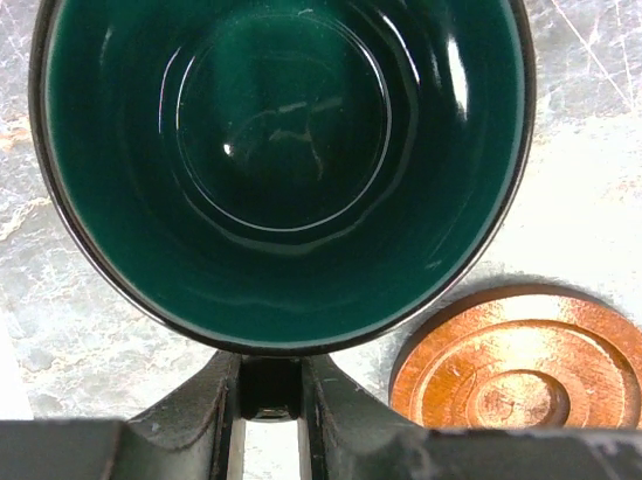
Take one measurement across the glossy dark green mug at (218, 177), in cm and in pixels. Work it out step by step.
True size ≈ 10.2 cm
Edges: (46, 177), (519, 177)
Size in the image = 519 − 46 = 473 px
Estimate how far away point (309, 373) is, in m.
0.104
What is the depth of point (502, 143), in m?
0.103
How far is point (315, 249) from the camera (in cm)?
14.0
